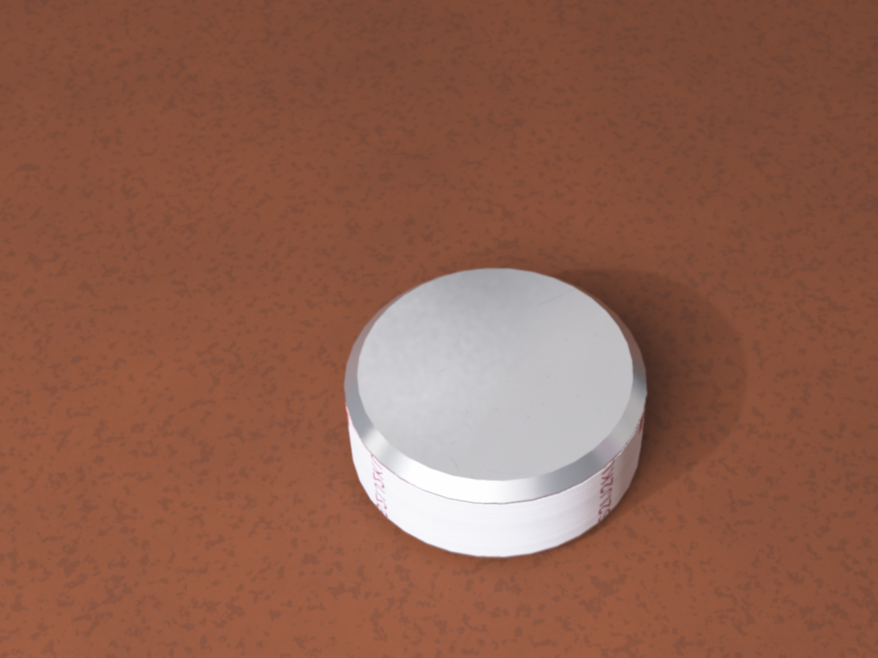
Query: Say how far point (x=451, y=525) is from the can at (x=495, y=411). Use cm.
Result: 3.3
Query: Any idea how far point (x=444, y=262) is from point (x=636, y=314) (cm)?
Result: 6.6
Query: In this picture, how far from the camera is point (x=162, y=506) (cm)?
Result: 42.7
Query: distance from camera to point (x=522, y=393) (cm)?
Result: 40.4
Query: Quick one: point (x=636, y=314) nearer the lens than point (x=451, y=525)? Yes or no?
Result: No.
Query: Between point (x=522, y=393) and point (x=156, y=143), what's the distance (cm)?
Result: 19.7
